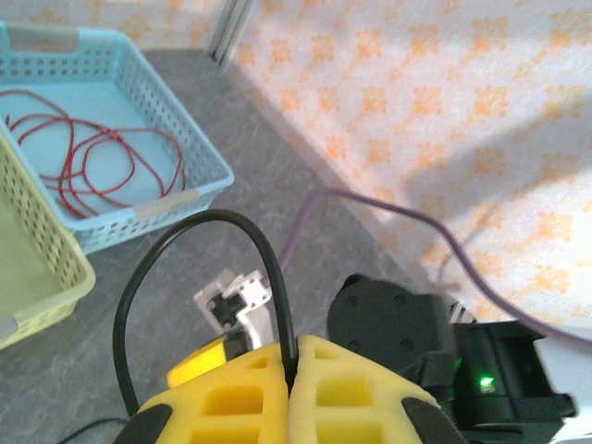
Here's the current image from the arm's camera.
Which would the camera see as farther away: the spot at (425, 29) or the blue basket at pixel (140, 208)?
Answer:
The spot at (425, 29)
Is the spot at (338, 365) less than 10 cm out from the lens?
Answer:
Yes
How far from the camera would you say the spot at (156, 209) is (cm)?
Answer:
38.2 cm
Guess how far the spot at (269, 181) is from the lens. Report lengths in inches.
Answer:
24.7 in
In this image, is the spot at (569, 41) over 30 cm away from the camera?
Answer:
Yes
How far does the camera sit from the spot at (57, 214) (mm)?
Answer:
324 mm
